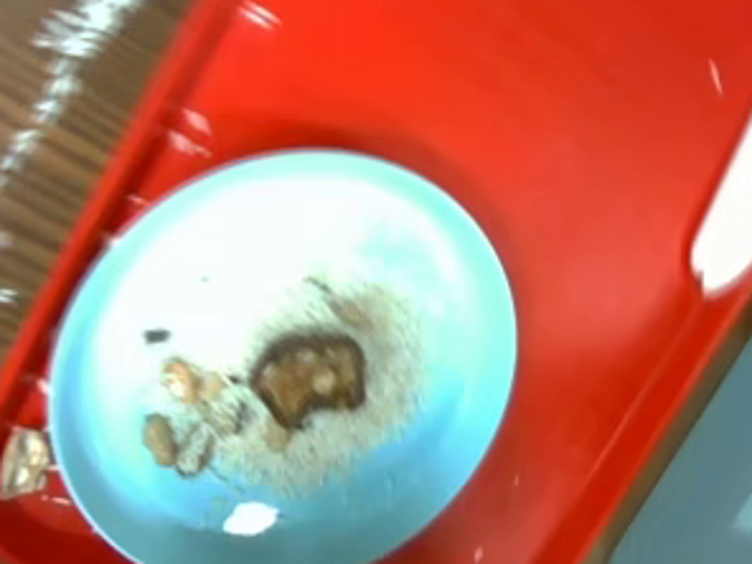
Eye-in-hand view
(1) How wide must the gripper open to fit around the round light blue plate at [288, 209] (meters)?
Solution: 0.182 meters
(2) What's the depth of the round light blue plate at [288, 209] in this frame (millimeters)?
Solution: 304 millimeters
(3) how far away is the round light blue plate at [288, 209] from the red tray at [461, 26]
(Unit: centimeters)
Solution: 9.7 centimeters
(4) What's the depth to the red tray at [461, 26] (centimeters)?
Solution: 31.7 centimeters
